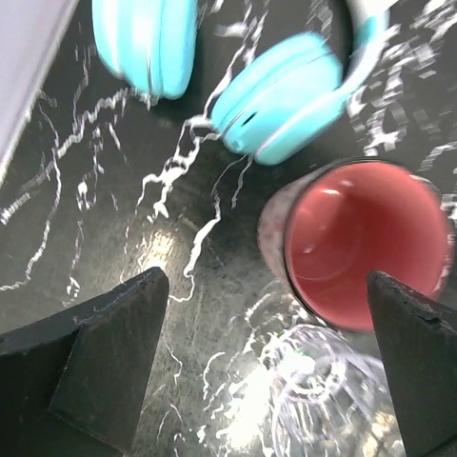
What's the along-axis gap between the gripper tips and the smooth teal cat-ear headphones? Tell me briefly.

11.6 cm ahead.

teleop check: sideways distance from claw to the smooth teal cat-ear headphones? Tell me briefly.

That's 1.2 cm to the right.

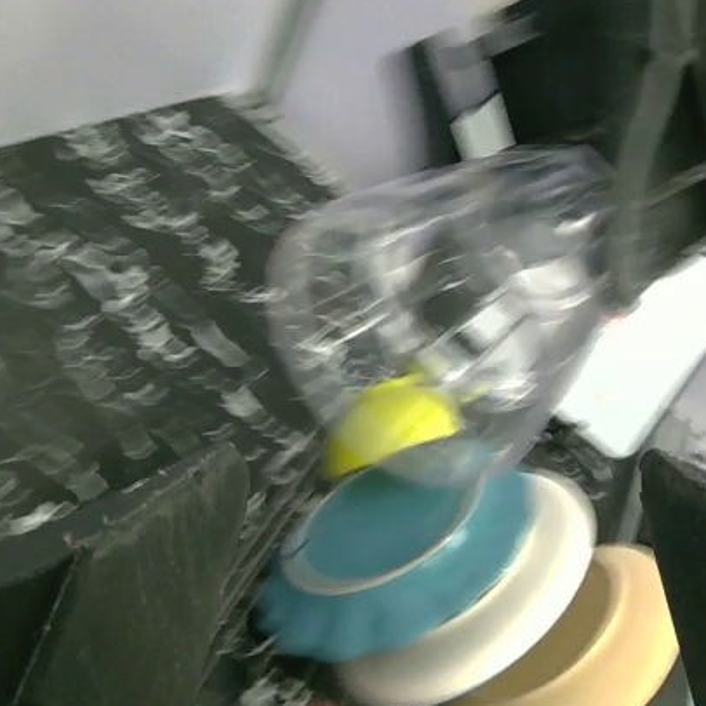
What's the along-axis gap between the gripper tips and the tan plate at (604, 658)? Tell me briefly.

5.6 cm ahead.

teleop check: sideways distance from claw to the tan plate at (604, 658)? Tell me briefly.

That's 9.5 cm to the right.

